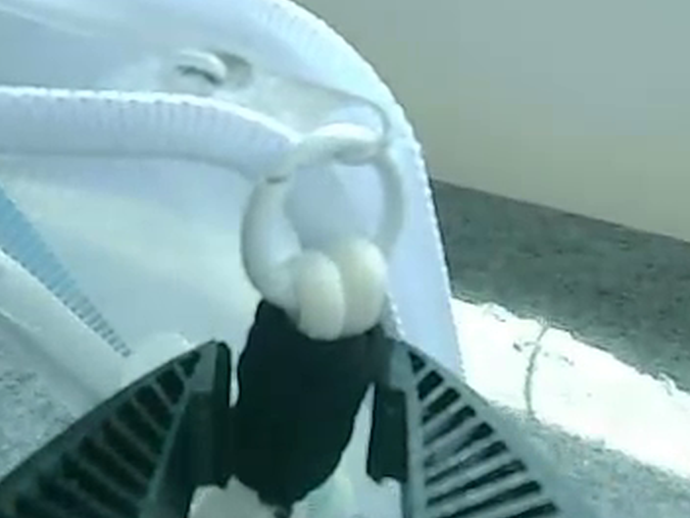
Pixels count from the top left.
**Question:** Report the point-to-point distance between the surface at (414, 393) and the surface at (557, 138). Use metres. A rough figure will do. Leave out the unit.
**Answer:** 0.37

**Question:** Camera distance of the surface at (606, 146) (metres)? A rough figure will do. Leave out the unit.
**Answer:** 0.46

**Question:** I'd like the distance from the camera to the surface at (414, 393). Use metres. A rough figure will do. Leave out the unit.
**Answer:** 0.12

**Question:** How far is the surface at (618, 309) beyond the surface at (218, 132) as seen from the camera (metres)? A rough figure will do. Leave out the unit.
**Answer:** 0.28

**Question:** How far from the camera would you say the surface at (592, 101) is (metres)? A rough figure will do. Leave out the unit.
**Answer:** 0.45

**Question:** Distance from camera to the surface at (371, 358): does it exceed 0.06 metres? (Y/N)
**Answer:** Y

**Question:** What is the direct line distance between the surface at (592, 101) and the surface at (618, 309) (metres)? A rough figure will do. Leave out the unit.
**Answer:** 0.11

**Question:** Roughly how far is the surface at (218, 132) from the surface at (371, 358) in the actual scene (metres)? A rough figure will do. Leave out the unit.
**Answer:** 0.04

